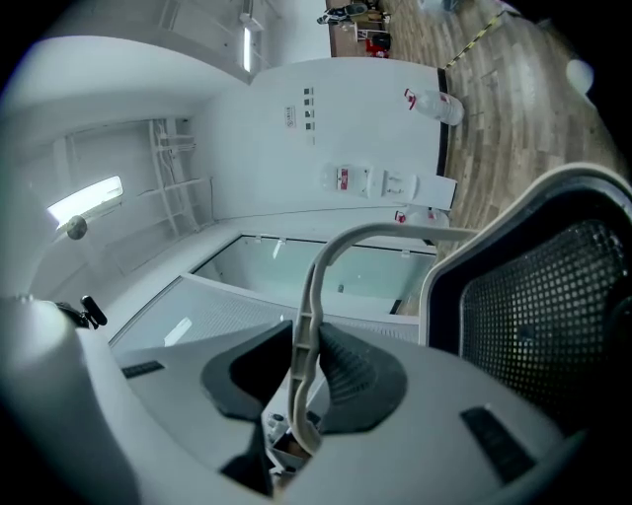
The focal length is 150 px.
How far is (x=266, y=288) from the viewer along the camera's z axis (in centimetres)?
256.2

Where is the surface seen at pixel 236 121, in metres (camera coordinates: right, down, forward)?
(-0.924, -1.578, 1.334)

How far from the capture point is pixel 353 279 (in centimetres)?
190.1

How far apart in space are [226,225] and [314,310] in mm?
2375

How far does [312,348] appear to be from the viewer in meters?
0.098

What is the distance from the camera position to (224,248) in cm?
162.0

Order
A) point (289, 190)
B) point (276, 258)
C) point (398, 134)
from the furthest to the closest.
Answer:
point (276, 258), point (289, 190), point (398, 134)

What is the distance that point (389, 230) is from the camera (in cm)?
11.5

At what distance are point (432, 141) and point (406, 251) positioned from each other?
3.833 ft

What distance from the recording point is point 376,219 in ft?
5.260

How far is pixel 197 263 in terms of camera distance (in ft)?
4.244

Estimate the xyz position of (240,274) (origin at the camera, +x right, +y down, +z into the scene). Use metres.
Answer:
(-1.283, 0.390, 2.466)

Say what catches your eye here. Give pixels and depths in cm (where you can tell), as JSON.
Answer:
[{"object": "handle", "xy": [314, 286], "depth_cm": 10.8}, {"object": "mesh wall", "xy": [553, 296]}]

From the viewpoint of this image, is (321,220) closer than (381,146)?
No

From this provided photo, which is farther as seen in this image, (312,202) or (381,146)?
(312,202)

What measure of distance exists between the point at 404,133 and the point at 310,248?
1.561 metres

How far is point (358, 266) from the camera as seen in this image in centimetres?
172.5

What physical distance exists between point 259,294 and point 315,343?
91.1cm
